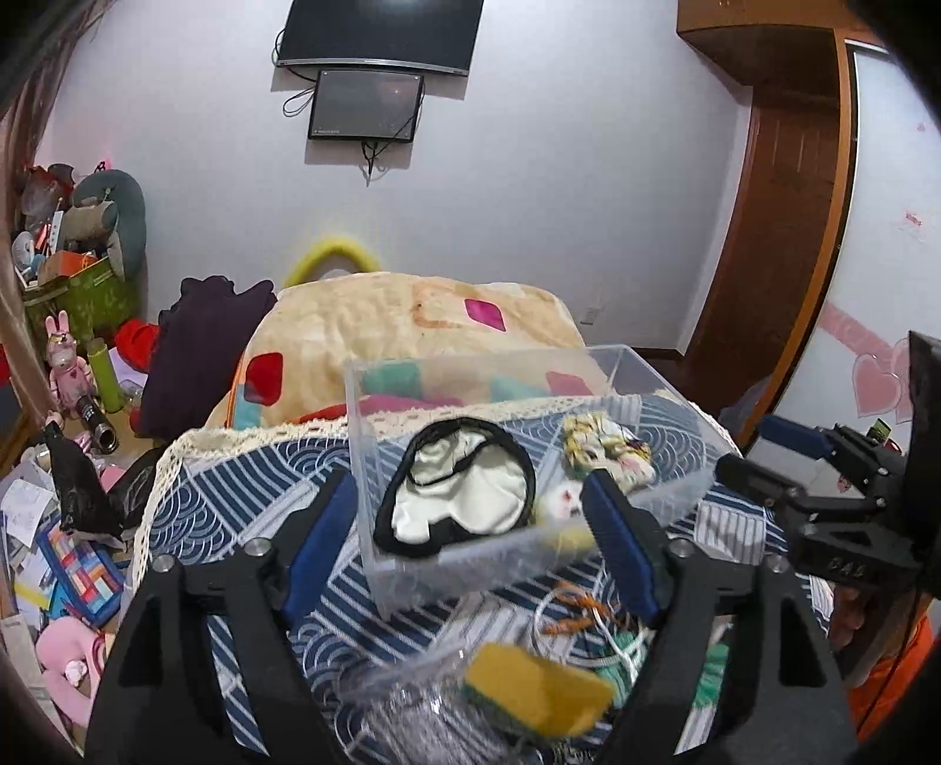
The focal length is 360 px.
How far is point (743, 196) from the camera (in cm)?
152.1
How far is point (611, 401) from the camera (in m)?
0.35
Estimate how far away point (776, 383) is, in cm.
99.9
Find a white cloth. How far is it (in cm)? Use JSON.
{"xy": [485, 498], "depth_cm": 22.8}
